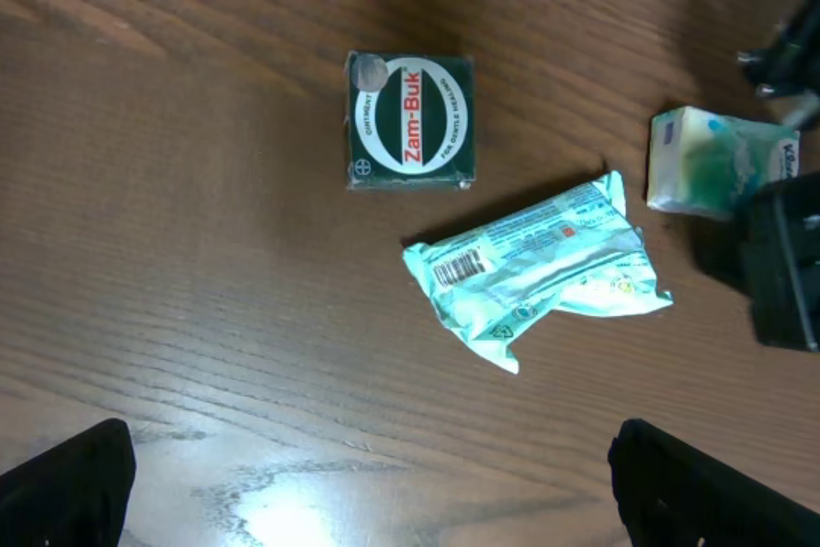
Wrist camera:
Operator: Locate the green Zam-Buk box at (412, 90) first; is the teal packet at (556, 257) on its left or right side in the image?
A) left B) right
Robot: B)
Operator: Which horizontal direction in the frame should the gripper slide to get away from the barcode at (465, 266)?
A) right B) left
Robot: B)
Operator: With a forward move of 100 millimeters, do the fingertips end up beyond where they'd be level with the green Zam-Buk box at (412, 90)?
A) Yes B) No
Robot: B)
Operator: With this view, which vertical direction should the gripper go to avoid bumping into the green Zam-Buk box at (412, 90)?
A) up B) down
Robot: B)
Operator: Would the fingertips undershoot the level of the teal packet were the gripper moved 66 millimeters forward along its axis?
A) No B) Yes
Robot: B)
